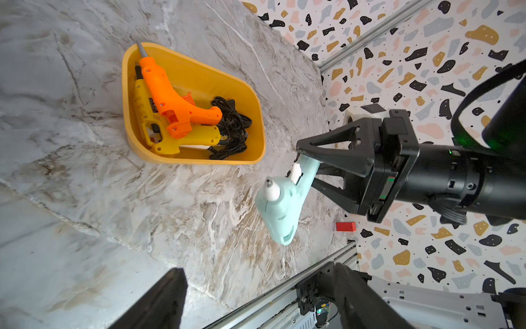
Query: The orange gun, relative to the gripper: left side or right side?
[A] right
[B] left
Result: B
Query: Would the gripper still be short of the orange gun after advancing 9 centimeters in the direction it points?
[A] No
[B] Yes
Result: B
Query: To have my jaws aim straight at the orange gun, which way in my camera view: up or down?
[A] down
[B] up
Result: B
